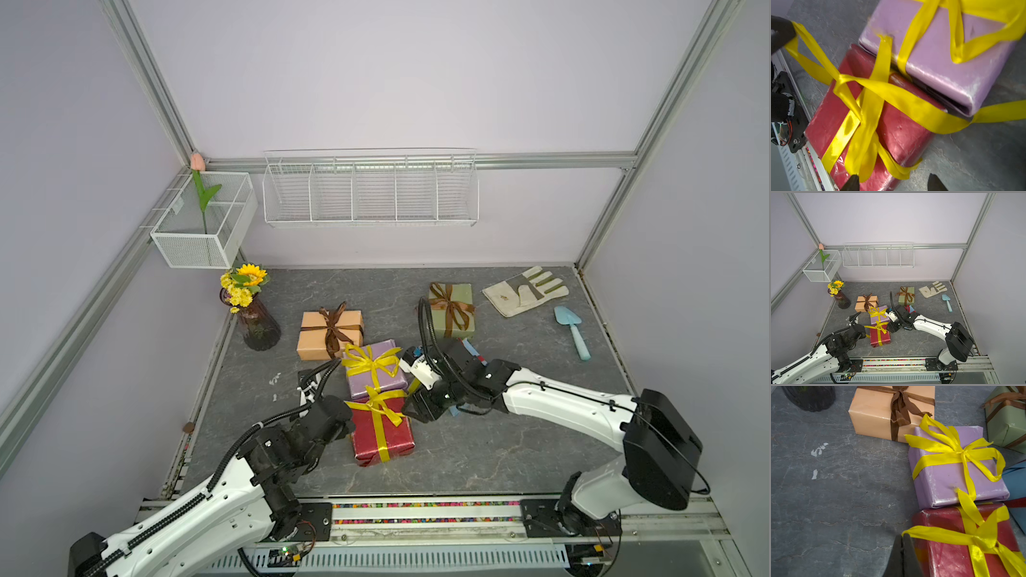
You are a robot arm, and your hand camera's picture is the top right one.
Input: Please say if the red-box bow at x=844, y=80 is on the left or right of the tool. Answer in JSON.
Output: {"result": "left"}
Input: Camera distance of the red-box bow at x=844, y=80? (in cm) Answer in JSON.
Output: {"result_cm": 13.1}
